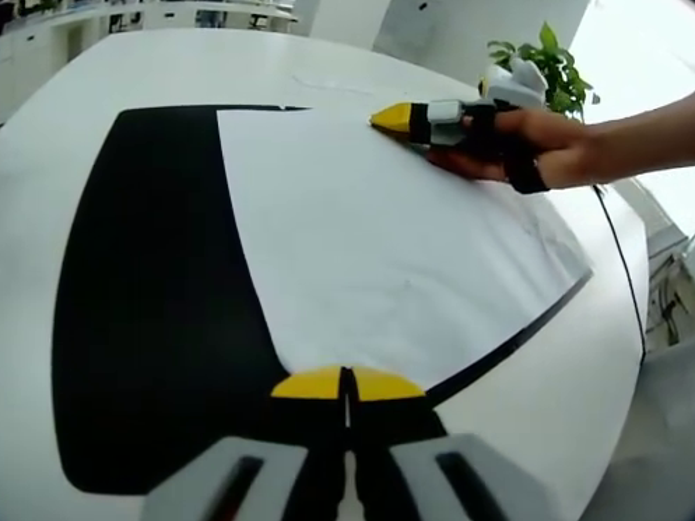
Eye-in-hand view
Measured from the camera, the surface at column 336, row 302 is 15.1 centimeters away.
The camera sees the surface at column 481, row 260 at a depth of 20.5 centimeters.
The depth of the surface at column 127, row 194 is 15.2 centimeters.
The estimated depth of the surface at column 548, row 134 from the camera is 20.2 centimeters.
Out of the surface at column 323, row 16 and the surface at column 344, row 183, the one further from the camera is the surface at column 323, row 16.
